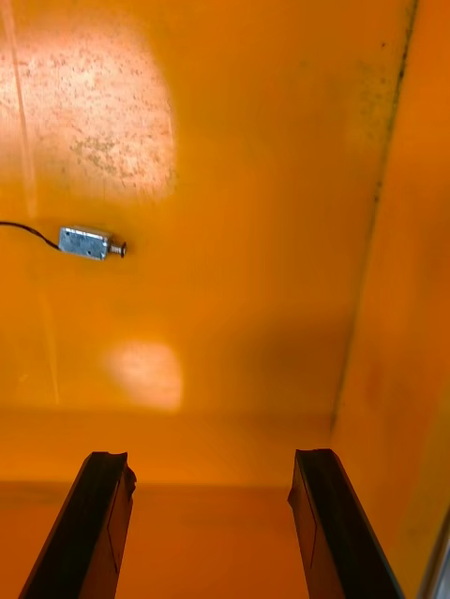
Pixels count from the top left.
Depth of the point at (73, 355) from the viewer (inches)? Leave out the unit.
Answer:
7.4
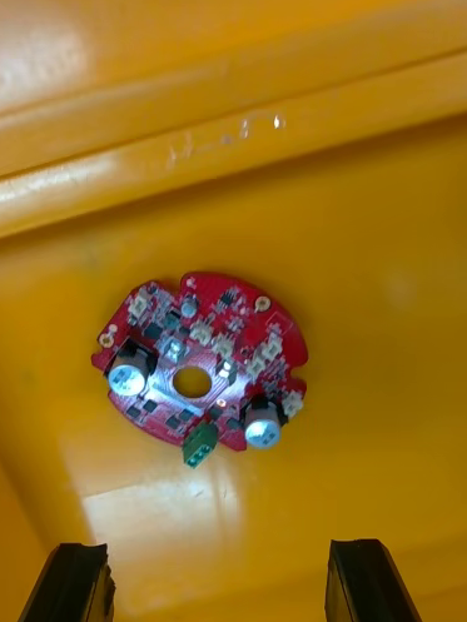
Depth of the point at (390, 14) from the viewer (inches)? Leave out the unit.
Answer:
5.1
